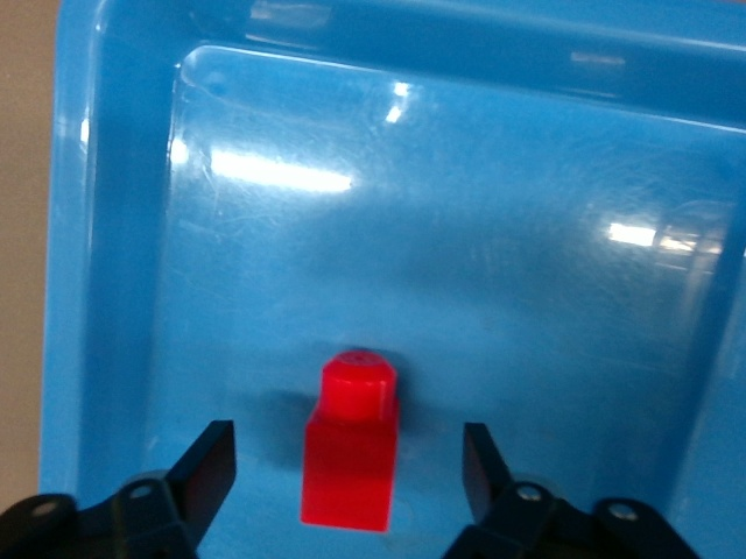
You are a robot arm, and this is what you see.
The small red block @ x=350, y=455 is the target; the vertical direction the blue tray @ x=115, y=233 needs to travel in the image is down.
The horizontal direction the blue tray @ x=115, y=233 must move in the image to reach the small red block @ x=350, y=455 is right.
